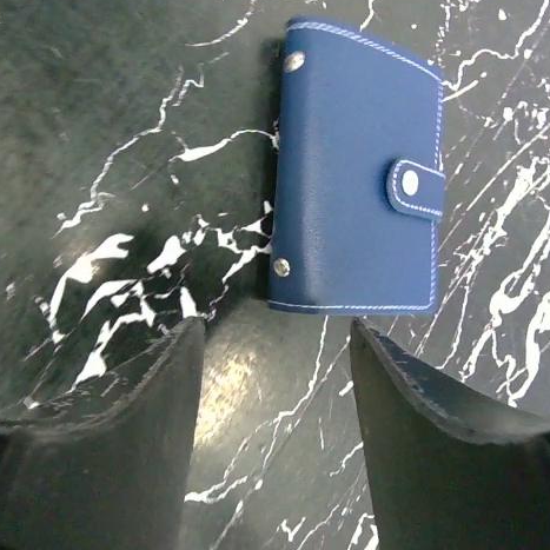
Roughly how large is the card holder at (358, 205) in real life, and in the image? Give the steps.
Physical size ≈ 10.3 cm
Edge pixels: (351, 313), (369, 36)
Size in pixels = √((369 - 351)² + (313 - 36)²) = 278 px
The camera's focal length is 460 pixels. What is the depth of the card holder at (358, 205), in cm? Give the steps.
Distance from the camera = focal length · physical size / size in pixels = 460 · 10.3 / 278 = 17.0 cm
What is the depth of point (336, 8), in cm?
18.4
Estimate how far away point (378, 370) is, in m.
0.11
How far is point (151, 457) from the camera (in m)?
0.09
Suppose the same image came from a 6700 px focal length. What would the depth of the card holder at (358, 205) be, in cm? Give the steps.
Distance from the camera = focal length · physical size / size in pixels = 6700 · 10.3 / 278 = 248.2 cm
